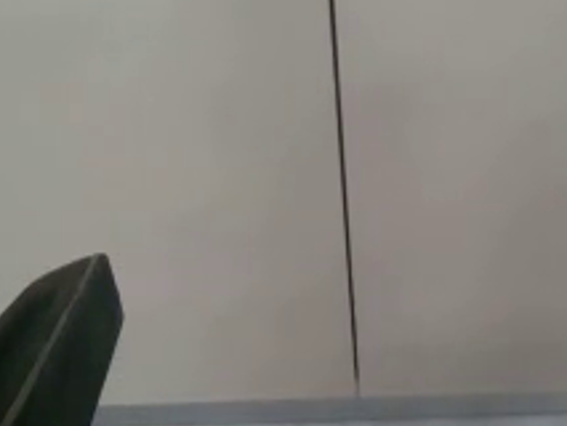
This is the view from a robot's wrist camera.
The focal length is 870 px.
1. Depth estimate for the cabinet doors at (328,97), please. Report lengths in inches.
The camera is 20.1 in from the cabinet doors at (328,97).
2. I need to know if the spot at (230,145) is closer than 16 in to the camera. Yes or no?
No.
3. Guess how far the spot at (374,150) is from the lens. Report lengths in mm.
The spot at (374,150) sits about 537 mm away.
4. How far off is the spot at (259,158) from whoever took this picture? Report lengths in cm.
Roughly 54.2 cm from the viewpoint.
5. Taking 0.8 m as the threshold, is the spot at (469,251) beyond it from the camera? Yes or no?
No.
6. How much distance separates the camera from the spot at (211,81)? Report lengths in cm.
Estimated at 50.5 cm.
